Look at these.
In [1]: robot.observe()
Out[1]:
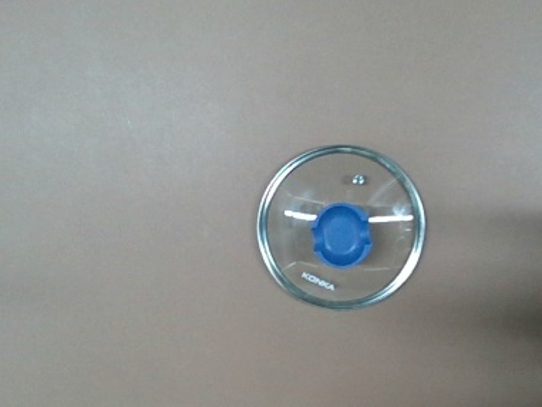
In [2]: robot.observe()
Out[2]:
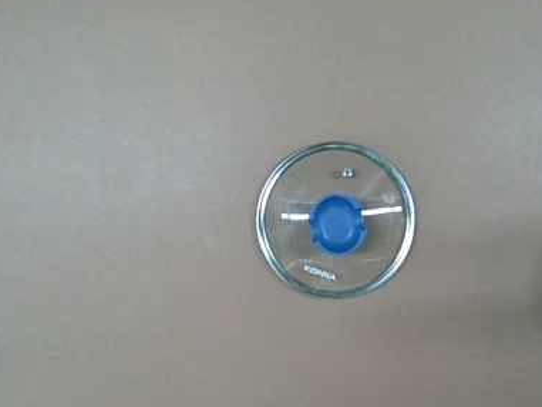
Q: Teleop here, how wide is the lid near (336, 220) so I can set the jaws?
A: ~6.9 inches
